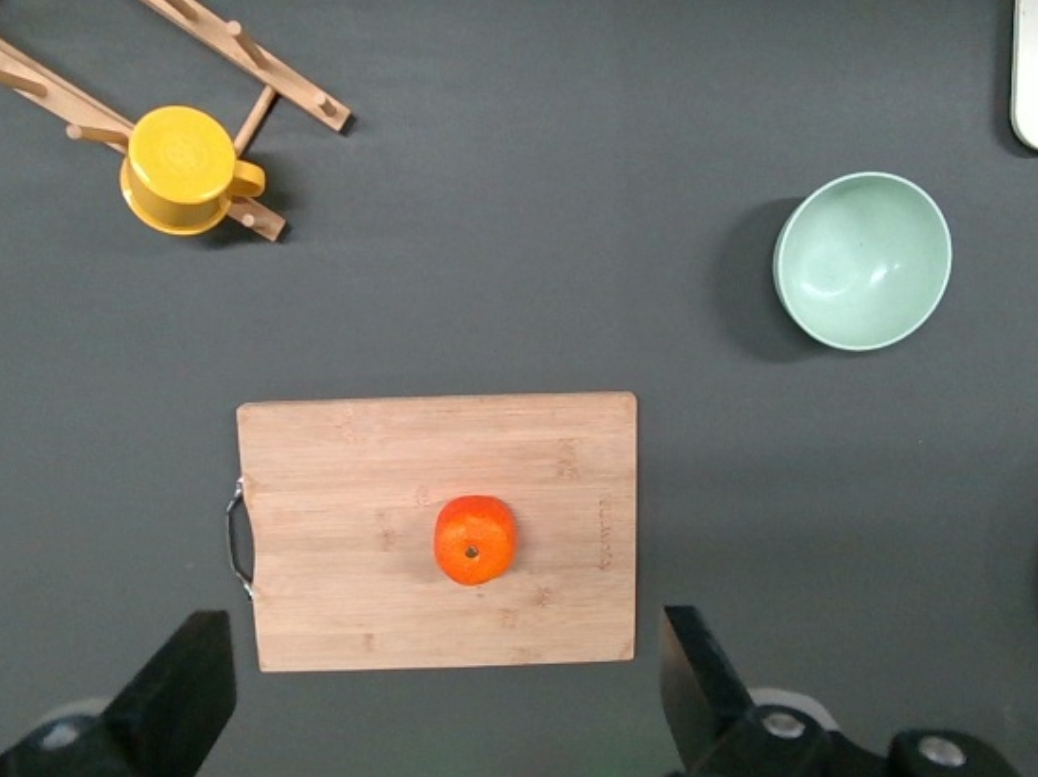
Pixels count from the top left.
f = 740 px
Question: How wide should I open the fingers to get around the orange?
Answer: 65 millimetres

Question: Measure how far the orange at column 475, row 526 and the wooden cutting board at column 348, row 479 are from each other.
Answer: 123 millimetres

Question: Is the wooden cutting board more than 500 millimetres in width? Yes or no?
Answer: no

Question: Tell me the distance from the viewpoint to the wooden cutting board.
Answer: 618 millimetres

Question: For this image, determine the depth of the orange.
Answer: 567 millimetres

